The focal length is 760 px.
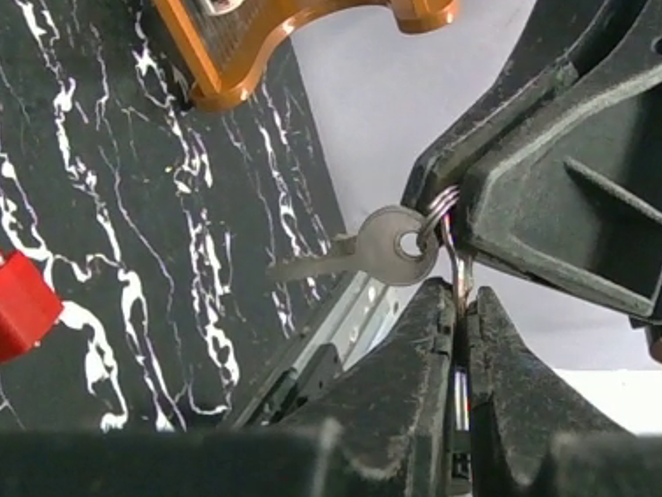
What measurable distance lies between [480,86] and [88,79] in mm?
412

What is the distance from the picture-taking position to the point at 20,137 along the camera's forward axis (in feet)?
1.19

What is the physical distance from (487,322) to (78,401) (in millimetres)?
288

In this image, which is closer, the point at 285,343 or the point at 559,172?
the point at 559,172

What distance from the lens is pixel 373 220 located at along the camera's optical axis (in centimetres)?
13.4

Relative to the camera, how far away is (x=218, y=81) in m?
0.49

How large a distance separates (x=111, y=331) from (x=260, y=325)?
0.16 m

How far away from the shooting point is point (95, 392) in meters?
0.38

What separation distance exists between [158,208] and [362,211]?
0.36m

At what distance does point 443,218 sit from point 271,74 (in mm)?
528

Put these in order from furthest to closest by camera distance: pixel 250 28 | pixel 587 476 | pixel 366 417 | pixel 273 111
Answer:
pixel 273 111
pixel 250 28
pixel 366 417
pixel 587 476

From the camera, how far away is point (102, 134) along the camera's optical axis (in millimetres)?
418

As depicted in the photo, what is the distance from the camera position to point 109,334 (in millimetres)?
395

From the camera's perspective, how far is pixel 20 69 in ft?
1.21

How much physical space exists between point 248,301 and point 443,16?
0.23 metres

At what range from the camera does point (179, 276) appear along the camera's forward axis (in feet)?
1.51

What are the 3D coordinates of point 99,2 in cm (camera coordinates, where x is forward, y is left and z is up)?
(43.4, 12.3, 13.4)

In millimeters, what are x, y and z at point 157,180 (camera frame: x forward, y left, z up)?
(458, 96, 40)

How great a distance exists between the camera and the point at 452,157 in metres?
0.14

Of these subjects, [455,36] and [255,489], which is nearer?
[255,489]

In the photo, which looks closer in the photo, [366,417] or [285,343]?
[366,417]

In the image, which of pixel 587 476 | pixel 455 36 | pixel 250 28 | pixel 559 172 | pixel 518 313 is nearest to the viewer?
pixel 587 476

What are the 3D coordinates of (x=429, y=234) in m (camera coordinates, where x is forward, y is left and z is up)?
(0.133, -0.018, 0.003)
